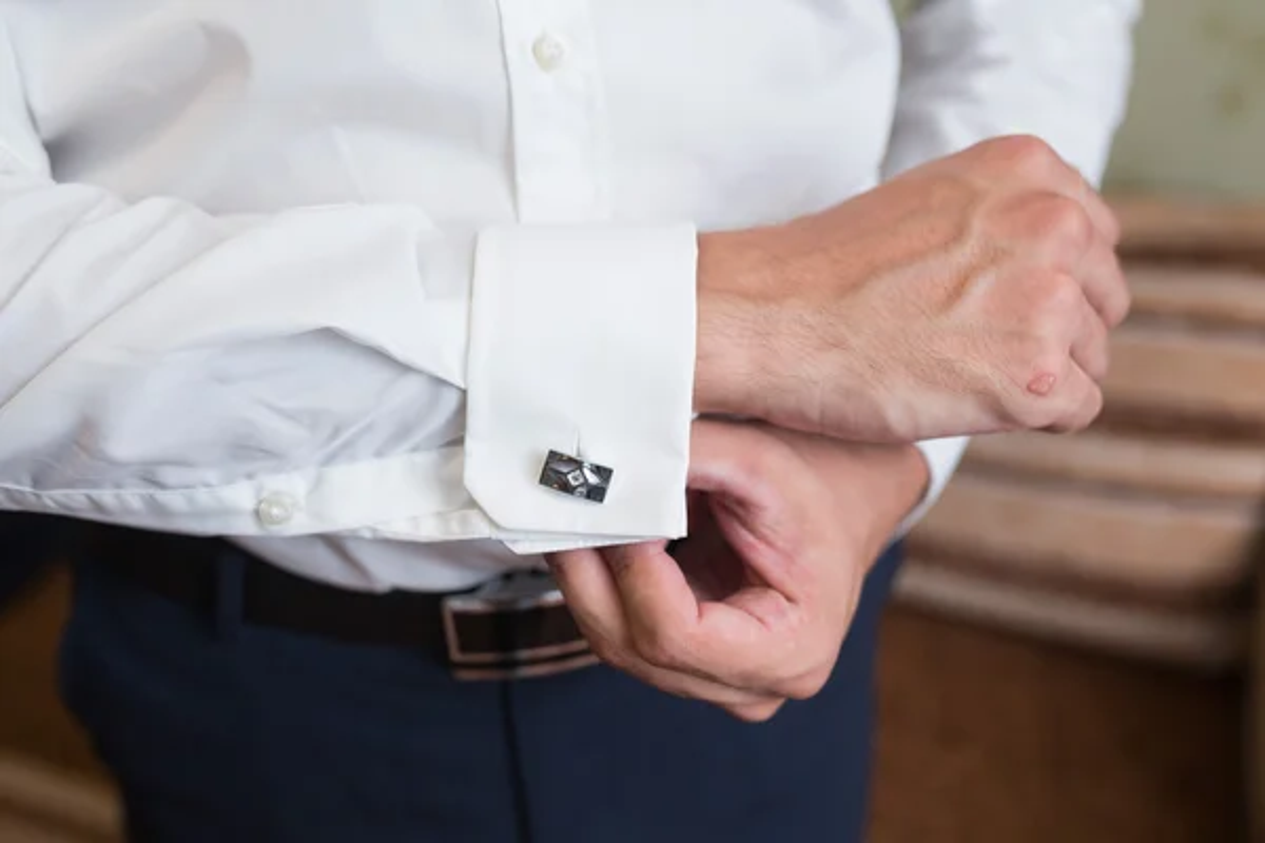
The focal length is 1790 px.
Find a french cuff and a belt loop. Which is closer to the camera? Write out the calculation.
French cuff: pixel (582, 378), depth ≈ 54.7 cm
Belt loop: pixel (228, 595), depth ≈ 66.3 cm
Comparison: 54.7 < 66.3
Answer: french cuff
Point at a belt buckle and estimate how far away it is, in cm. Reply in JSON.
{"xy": [513, 631], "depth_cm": 65.7}
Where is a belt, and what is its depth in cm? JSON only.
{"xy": [351, 616], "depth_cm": 66.0}
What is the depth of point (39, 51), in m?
0.584
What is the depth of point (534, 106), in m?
0.580
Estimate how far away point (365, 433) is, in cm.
55.5
